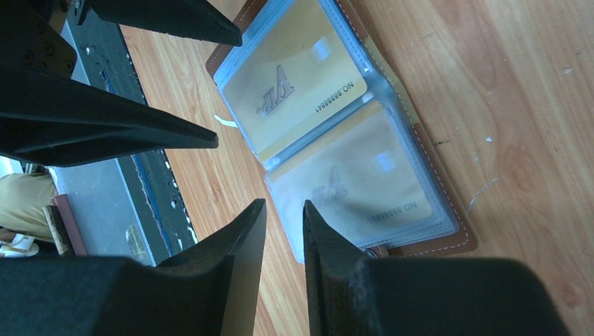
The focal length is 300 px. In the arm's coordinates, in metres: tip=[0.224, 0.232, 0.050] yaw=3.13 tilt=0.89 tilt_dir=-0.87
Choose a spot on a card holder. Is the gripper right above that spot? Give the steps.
Card holder: pixel (312, 90)
Going straight down, the gripper lands at: (308, 194)
Offset right in the picture ≈ 0.003 m
Offset up in the picture ≈ 0.055 m
Picture right, in the arm's axes = (cos(yaw), sin(yaw)) = (cos(3.13), sin(3.13)) = (-1.000, 0.012)
Picture up, in the arm's axes = (-sin(yaw), cos(yaw)) = (-0.012, -1.000)
Move = offset right × picture right + offset up × picture up = 0.003 × (-1.000, 0.012) + 0.055 × (-0.012, -1.000) = (-0.004, -0.055) m
Target = tip + move = (0.224, 0.232) + (-0.004, -0.055) = (0.220, 0.177) m
Distance to move = √((-0.004)² + (-0.055)²) = 0.055 m
Lined up (within 0.02 m)? 0.055 ≥ 0.02, so no
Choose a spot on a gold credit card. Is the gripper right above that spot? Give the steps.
Gold credit card: pixel (295, 82)
Going straight down, the gripper lands at: (308, 194)
Offset right in the picture ≈ -0.007 m
Offset up in the picture ≈ 0.060 m
Picture right, in the arm's axes = (cos(yaw), sin(yaw)) = (cos(3.13), sin(3.13)) = (-1.000, 0.012)
Picture up, in the arm's axes = (-sin(yaw), cos(yaw)) = (-0.012, -1.000)
Move = offset right × picture right + offset up × picture up = -0.007 × (-1.000, 0.012) + 0.060 × (-0.012, -1.000) = (0.006, -0.060) m
Target = tip + move = (0.224, 0.232) + (0.006, -0.060) = (0.230, 0.172) m
Distance to move = √(0.006² + (-0.060)²) = 0.060 m
Lined up (within 0.02 m)? 0.060 ≥ 0.02, so no
